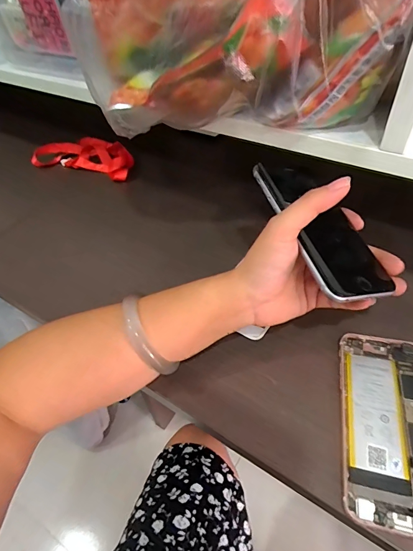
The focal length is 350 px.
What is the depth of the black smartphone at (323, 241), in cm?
27.0
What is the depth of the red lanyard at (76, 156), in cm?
53.1
